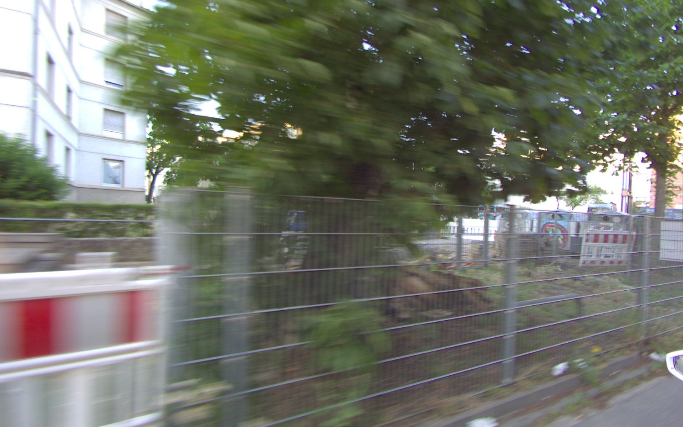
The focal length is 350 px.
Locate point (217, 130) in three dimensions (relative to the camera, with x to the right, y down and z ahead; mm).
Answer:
(-802, -521, 2229)

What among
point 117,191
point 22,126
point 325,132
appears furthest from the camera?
point 117,191

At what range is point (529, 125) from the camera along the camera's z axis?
293 cm

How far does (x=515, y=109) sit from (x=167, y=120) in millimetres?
2501

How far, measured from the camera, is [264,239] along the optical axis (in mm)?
1984

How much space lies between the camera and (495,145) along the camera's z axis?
2.52m

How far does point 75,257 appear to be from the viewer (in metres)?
6.80

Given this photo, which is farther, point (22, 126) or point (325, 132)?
point (22, 126)

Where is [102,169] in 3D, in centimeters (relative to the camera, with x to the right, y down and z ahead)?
(-1539, -288, 2229)

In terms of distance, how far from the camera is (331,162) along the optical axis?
7.27 ft

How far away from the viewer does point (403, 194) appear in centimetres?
225

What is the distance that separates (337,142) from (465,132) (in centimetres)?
92

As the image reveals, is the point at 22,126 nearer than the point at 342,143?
No

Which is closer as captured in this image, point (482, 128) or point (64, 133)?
point (482, 128)

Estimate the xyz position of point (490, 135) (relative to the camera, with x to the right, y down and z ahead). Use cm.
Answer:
(94, -50, 225)

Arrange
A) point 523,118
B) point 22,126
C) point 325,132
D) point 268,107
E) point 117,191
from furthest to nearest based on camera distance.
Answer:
point 117,191 → point 22,126 → point 523,118 → point 325,132 → point 268,107

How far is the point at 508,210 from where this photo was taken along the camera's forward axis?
2.94 metres

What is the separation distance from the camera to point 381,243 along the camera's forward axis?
90.4 inches

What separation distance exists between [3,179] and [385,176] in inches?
385

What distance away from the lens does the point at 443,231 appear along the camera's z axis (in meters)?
2.17

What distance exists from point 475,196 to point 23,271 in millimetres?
3530

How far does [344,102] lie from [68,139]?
22.3 metres

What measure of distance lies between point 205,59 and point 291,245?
3.86 ft
